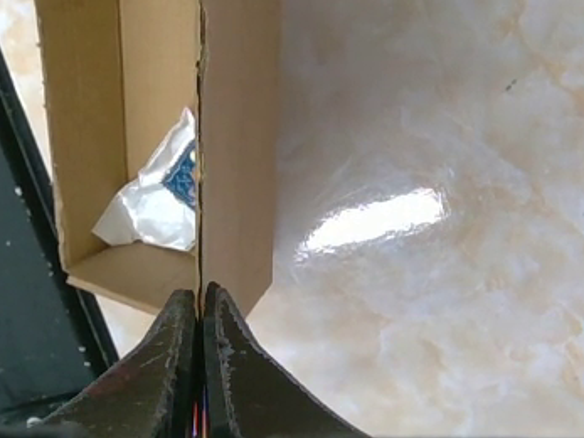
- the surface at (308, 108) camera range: 33.4 centimetres.
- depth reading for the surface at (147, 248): 34.7 centimetres.
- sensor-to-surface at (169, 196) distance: 33.6 centimetres.
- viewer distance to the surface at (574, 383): 35.7 centimetres.
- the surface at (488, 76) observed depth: 32.0 centimetres.
